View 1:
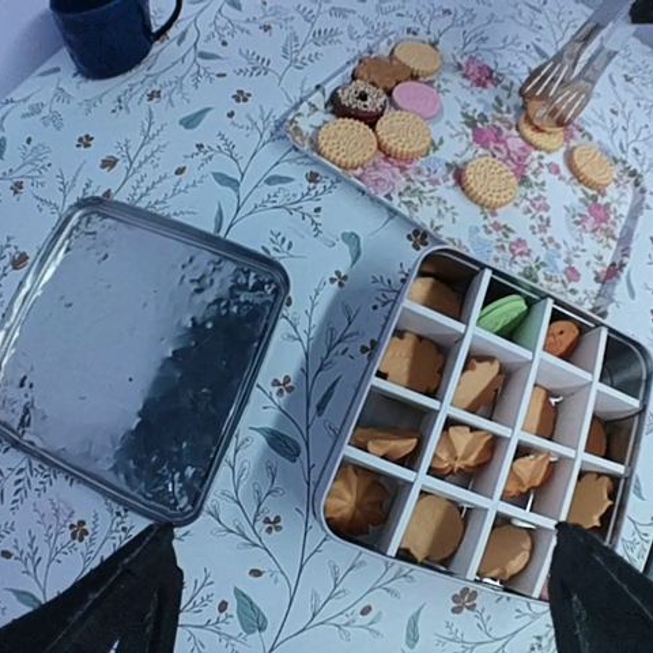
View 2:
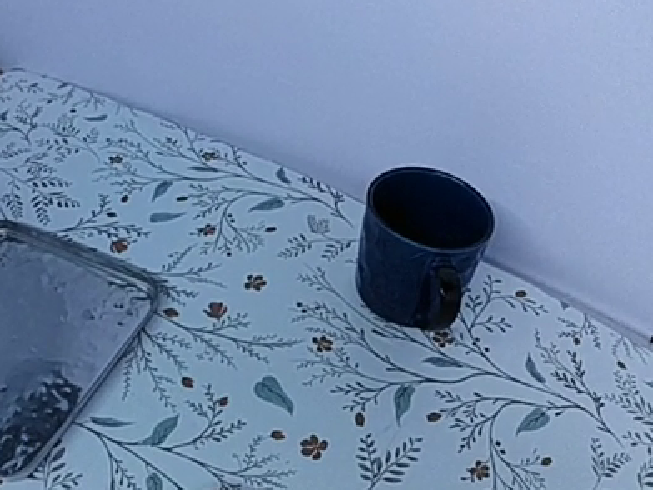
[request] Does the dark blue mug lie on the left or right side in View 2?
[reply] right
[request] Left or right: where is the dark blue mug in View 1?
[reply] left
